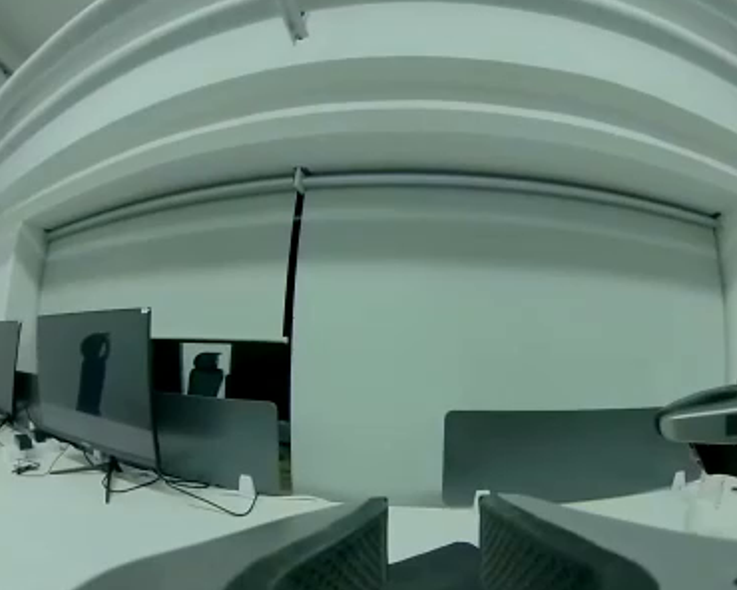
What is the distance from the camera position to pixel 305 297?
1.063 meters

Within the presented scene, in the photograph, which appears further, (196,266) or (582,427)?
(196,266)

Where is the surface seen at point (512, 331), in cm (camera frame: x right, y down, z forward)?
(46.7, 11.1, 89.9)

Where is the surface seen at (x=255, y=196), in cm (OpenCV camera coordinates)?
(-45.0, -39.6, 120.8)

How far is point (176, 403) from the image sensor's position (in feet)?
2.494

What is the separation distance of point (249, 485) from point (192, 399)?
275 mm

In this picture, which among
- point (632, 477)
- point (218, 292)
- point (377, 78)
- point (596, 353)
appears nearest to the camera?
point (632, 477)

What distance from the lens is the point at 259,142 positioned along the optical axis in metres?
0.996

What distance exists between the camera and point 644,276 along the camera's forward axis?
2.763 ft

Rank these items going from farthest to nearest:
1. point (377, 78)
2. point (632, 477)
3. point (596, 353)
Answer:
point (377, 78) → point (596, 353) → point (632, 477)

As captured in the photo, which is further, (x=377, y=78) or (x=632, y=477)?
(x=377, y=78)

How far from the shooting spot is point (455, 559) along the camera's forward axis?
0.396 meters

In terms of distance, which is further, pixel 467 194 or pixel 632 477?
pixel 467 194

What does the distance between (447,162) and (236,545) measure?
1128mm

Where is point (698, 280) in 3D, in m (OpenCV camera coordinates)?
(1.293, -0.132, 0.786)

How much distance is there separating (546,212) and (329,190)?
31.25 inches

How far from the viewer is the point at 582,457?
1.763 ft

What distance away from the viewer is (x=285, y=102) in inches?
40.83

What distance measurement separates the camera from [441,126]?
874mm

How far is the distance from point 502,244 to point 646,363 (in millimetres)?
689

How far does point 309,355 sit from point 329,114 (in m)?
0.795

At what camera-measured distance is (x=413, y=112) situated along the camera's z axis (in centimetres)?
90.2

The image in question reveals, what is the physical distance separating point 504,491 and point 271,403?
1.995 ft
